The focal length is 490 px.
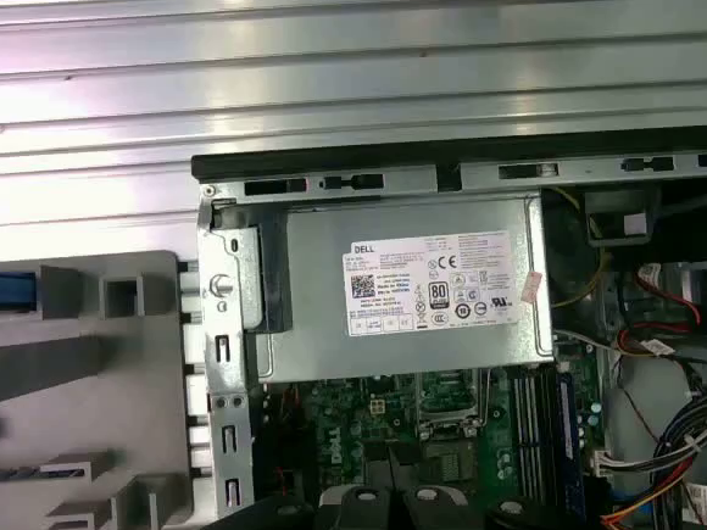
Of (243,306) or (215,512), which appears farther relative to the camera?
(215,512)

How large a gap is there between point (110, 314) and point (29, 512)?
0.554 feet

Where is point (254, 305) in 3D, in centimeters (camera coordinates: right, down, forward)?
(-4.2, 1.7, 20.6)

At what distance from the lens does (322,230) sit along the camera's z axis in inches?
8.68

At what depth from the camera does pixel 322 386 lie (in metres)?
0.355

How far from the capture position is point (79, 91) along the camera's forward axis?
15.13 inches

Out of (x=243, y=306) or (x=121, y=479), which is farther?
(x=121, y=479)

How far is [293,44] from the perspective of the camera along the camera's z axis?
0.388 meters

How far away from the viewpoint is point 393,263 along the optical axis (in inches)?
8.67

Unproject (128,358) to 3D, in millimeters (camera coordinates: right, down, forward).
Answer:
(-171, 71, 365)

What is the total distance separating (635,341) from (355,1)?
0.335 meters

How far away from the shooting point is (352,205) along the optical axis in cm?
22.1

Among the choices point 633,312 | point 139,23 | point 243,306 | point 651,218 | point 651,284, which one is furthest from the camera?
point 139,23

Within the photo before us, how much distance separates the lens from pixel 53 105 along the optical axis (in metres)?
0.383

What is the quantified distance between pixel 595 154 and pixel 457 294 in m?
0.087

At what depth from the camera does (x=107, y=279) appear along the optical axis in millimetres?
330

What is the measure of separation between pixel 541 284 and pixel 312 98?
247 millimetres

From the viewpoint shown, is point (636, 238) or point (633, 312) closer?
point (636, 238)

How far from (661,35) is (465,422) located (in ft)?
1.154

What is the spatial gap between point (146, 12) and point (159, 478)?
36.1 centimetres

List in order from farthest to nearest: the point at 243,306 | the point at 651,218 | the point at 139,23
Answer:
1. the point at 139,23
2. the point at 651,218
3. the point at 243,306

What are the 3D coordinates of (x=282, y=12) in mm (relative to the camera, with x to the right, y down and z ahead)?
(-57, -202, 390)

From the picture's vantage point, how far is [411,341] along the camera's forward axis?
0.717ft
